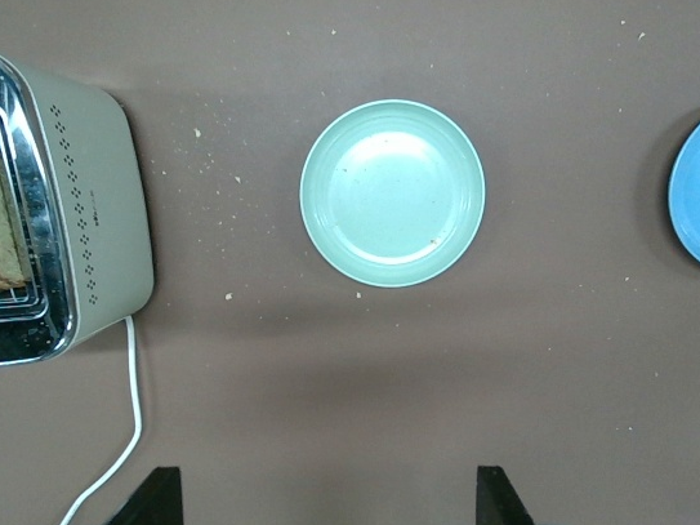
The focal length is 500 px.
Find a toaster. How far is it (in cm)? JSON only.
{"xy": [58, 134], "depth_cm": 40.0}
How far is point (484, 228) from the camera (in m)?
0.566
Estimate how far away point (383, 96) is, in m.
0.536
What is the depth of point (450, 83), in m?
0.534
